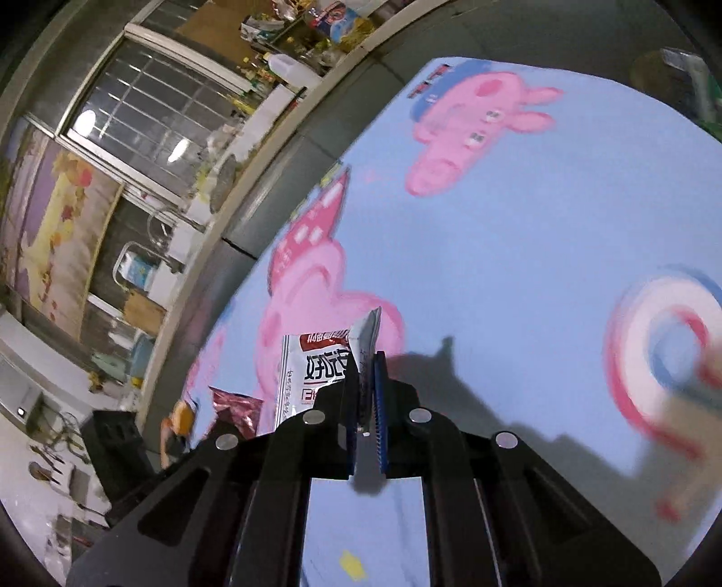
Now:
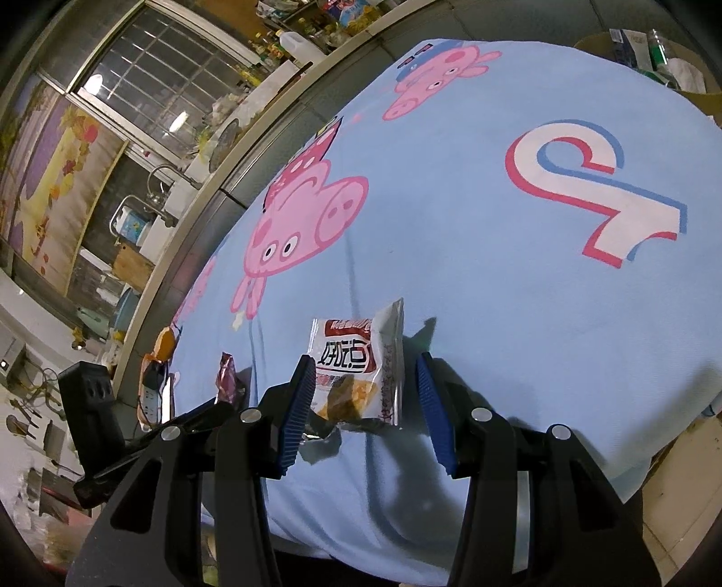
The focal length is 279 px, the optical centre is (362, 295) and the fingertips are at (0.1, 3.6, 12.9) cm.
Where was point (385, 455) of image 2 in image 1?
out of view
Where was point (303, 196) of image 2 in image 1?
[315, 299]
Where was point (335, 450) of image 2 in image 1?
out of view
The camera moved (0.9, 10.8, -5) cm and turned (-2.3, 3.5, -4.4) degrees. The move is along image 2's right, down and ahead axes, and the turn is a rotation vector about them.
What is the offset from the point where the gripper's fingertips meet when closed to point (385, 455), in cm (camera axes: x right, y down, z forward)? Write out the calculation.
In image 1: out of view, so can't triangulate
Depth ~ 11.4 cm
Right of the camera ~ 1.1 cm
Down from the camera ~ 7.5 cm
From the fingertips = (right, down, depth) - fingertips = (1.1, 7.5, 11.4) - (0.1, 3.6, 12.9) = (1.0, 3.9, -1.5) cm
Would closing now pinch that exact spot? no
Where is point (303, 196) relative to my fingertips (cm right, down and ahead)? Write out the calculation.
In image 1: (315, 299)
Lens distortion: too large to triangulate
Depth ~ 32.0 cm
Right of the camera ~ -7.3 cm
Down from the camera ~ -12.1 cm
From the fingertips = (right, down, depth) - fingertips = (-7.3, -12.1, 32.0) - (0.1, 3.6, 12.9) = (-7.4, -15.7, 19.1) cm
Would closing now pinch that exact spot? no
